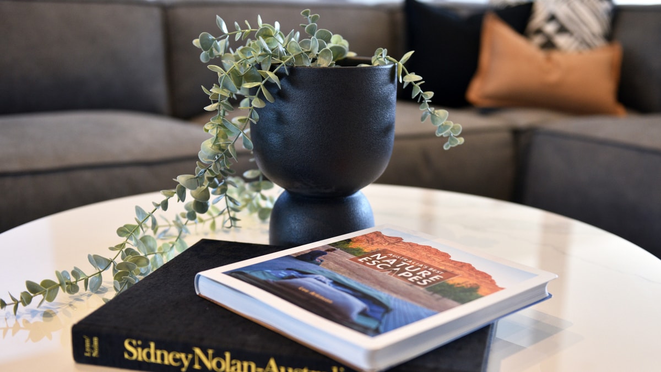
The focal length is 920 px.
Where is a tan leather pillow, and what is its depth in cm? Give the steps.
Location: (544, 75)
Edges: (478, 63), (617, 86)
Span in pixels = √((617 − 478)² + (86 − 63)²) = 141 px
Physical span ≈ 37.8 cm
Depth = focal length × physical span / span in pixels = 920 × 37.8 / 141 = 246.6 cm
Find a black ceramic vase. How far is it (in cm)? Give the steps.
Location: (326, 148)
Edges: (297, 244), (352, 61)
Span in pixels = √((352 − 297)² + (244 − 61)²) = 191 px
Physical span ≈ 20.9 cm
Depth = focal length × physical span / span in pixels = 920 × 20.9 / 191 = 100.7 cm
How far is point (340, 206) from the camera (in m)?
1.052
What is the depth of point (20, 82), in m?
2.137
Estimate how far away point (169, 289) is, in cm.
87.8
